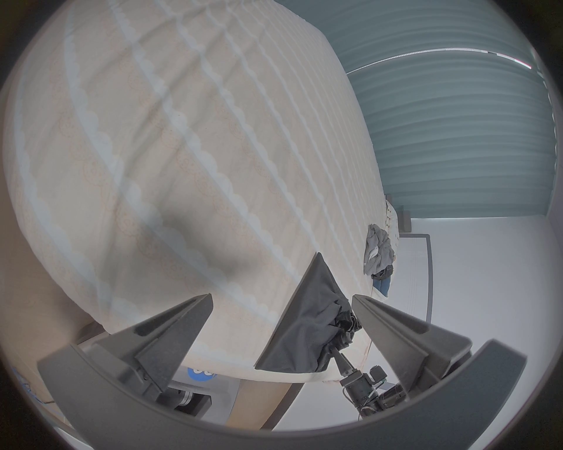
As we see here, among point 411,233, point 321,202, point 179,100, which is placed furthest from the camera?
point 411,233

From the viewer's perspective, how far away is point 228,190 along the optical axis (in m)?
0.16

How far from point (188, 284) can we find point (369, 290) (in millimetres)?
854

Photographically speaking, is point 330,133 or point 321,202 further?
point 330,133

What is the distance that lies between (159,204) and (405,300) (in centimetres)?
156.1

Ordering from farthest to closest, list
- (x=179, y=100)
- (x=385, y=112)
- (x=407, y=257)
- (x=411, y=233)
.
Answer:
(x=411, y=233), (x=407, y=257), (x=385, y=112), (x=179, y=100)

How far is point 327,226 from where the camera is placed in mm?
326

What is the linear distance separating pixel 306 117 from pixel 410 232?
179.4cm

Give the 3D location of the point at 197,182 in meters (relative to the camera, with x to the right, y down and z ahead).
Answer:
(-0.080, -0.041, 0.132)

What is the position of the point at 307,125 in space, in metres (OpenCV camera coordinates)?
(0.055, -0.208, 0.277)

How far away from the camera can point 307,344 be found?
247mm

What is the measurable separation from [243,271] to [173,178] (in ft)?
0.40

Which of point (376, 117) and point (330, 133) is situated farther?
point (376, 117)

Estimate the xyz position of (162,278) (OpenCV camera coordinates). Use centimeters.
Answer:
(-10.2, 4.6, 10.6)

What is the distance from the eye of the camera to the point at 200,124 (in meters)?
0.13

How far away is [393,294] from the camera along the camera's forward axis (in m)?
1.05

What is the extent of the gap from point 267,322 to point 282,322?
0.091 feet

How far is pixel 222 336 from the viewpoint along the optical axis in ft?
0.47

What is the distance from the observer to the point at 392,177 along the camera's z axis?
1372mm

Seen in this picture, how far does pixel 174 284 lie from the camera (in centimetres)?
11.3

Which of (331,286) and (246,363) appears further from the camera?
(331,286)

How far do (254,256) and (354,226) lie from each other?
0.40 m

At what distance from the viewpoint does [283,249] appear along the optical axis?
0.22 m
